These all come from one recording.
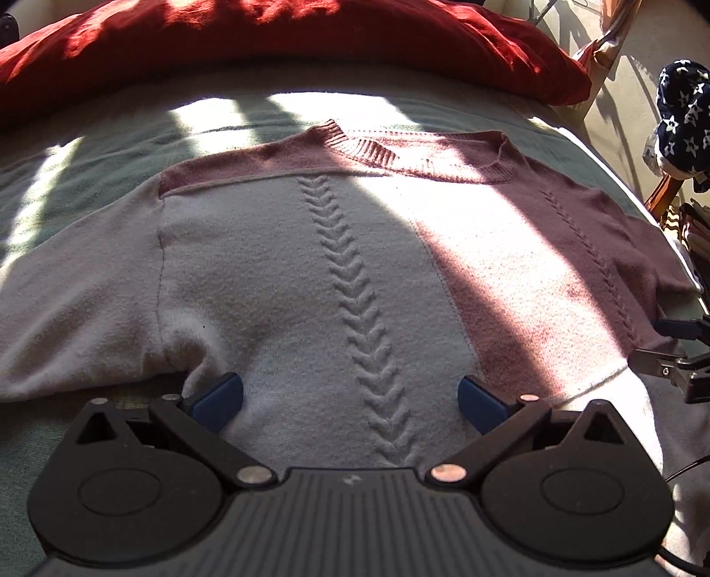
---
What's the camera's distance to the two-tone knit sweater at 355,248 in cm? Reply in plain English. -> About 19.7 cm.
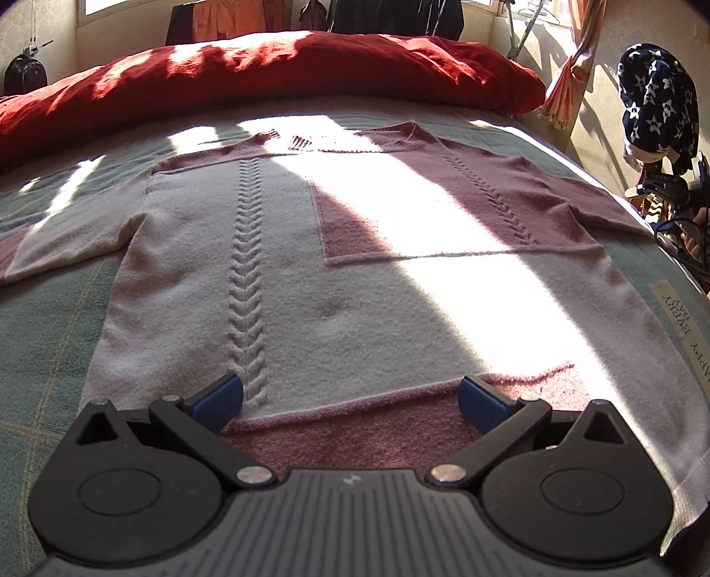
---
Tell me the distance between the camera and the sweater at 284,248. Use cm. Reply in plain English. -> It's about 22.1 cm away.
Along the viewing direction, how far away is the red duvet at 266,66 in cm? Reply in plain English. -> About 50.3 cm.
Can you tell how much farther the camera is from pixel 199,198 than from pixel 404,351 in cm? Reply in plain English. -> My estimate is 9.5 cm.
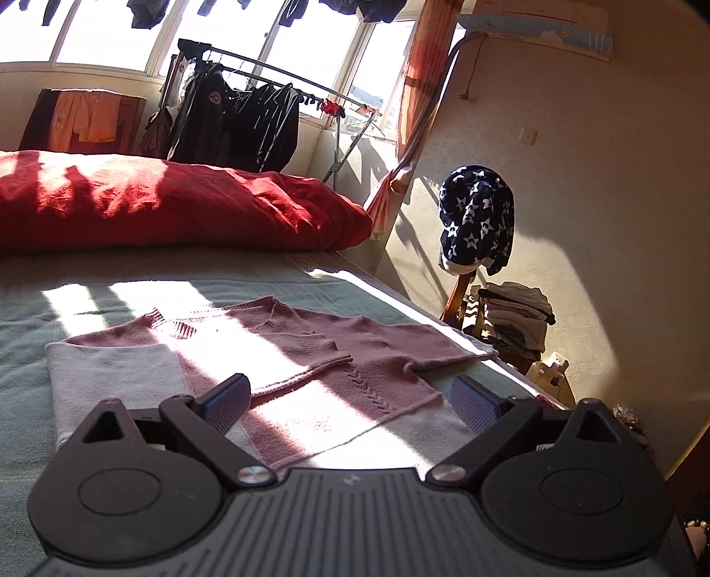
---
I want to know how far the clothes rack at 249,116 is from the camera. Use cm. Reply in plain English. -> 186.9 cm from the camera.
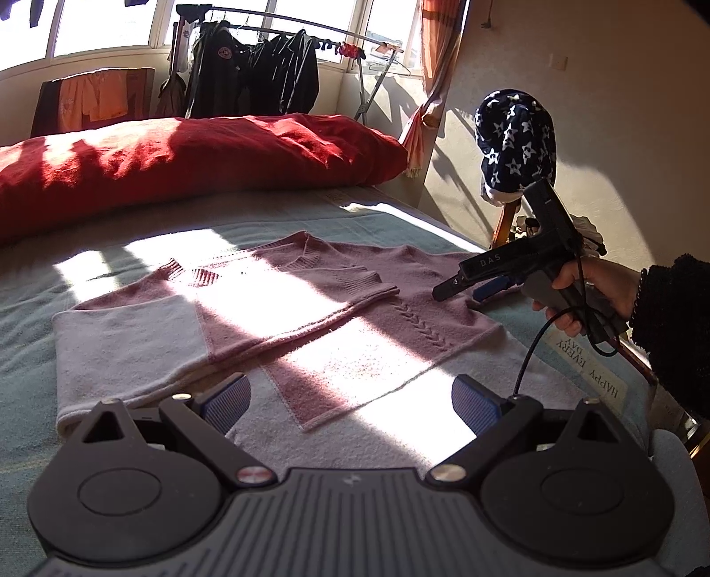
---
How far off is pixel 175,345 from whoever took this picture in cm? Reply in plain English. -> Roughly 26.0 cm.
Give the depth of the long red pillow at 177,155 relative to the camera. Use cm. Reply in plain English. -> That's 51.6 cm.
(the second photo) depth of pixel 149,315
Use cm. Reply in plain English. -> 17.8 cm or so.
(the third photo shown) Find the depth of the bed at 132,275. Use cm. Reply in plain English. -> The bed at 132,275 sits about 47.6 cm away.
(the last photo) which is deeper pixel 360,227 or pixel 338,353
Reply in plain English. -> Pixel 360,227 sits farther back.
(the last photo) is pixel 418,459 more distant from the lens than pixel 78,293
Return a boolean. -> False
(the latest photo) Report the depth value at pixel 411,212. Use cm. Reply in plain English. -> Roughly 77.6 cm from the viewpoint.
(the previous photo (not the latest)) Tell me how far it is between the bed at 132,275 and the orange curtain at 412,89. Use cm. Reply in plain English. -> About 188.7 cm, straight-line.
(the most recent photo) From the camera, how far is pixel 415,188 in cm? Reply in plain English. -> 199.6 cm from the camera.
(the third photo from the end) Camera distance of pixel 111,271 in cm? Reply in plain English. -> Estimated at 20.4 cm.
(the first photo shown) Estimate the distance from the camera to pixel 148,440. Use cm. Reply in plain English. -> Roughly 7.9 cm.
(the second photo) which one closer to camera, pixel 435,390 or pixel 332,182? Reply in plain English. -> Pixel 435,390 is nearer the lens.
